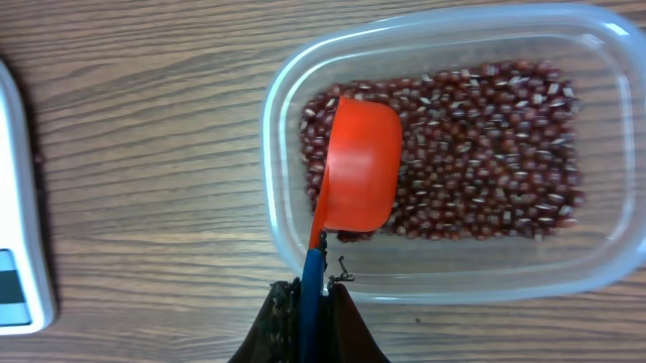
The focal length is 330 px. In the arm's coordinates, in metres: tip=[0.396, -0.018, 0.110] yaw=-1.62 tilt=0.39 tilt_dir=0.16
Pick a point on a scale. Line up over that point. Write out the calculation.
Scale: at (27, 309)
Where the gripper would land: (336, 225)
Offset right in the picture ~ -0.208 m
Offset up in the picture ~ -0.060 m
Picture right, in the arm's axes = (cos(yaw), sin(yaw)) = (cos(-1.62), sin(-1.62)) = (-0.049, -0.999)
Picture up, in the arm's axes = (-sin(yaw), cos(yaw)) = (0.999, -0.049)
Move = offset right * picture right + offset up * picture up = -0.208 * (-0.049, -0.999) + (-0.060) * (0.999, -0.049) = (-0.050, 0.211) m
Target = tip + move = (0.396, -0.018) + (-0.050, 0.211) = (0.346, 0.193) m
Length of the move = sqrt((-0.050)**2 + 0.211**2) = 0.217 m
Already lined up (within 0.02 m)? 0.217 >= 0.02, so no
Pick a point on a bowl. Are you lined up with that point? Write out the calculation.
Bowl: at (420, 271)
Where the gripper would land: (336, 225)
Offset right in the picture ~ 0.052 m
Offset up in the picture ~ -0.028 m
Picture right, in the arm's axes = (cos(yaw), sin(yaw)) = (cos(-1.62), sin(-1.62)) = (-0.049, -0.999)
Picture up, in the arm's axes = (-sin(yaw), cos(yaw)) = (0.999, -0.049)
Move = offset right * picture right + offset up * picture up = 0.052 * (-0.049, -0.999) + (-0.028) * (0.999, -0.049) = (-0.031, -0.051) m
Target = tip + move = (0.396, -0.018) + (-0.031, -0.051) = (0.365, -0.069) m
Length of the move = sqrt((-0.031)**2 + (-0.051)**2) = 0.060 m
Lined up (within 0.02 m)? 0.060 >= 0.02, so no
